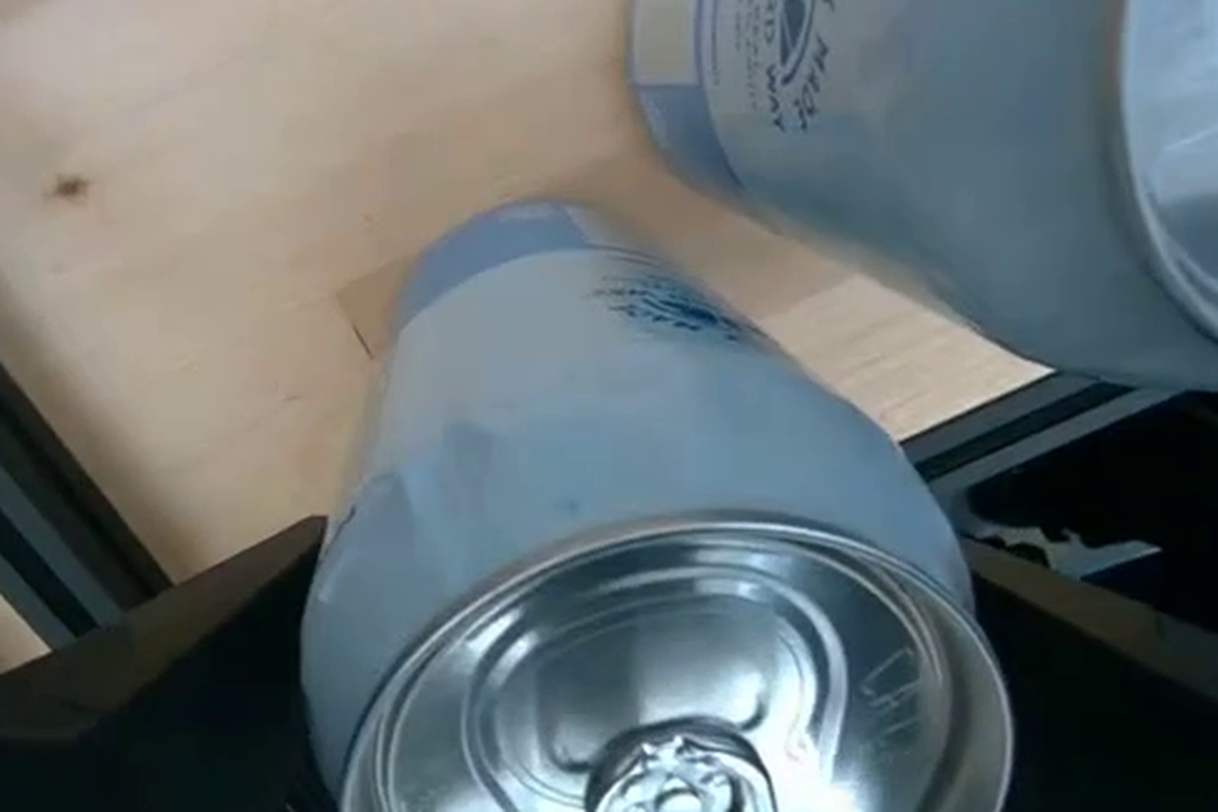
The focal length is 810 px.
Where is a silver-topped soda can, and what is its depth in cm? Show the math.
Position in the image: (650, 657)
Edges: (334, 528), (948, 528)
Size in the image = 948 - 334 = 614 px
Physical size ~ 5.6 cm
Distance = focal length * physical size / size in the image = 810 * 5.6 / 614 = 7.4 cm
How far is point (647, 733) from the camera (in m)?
0.068
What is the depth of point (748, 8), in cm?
8.9
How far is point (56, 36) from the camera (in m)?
0.156
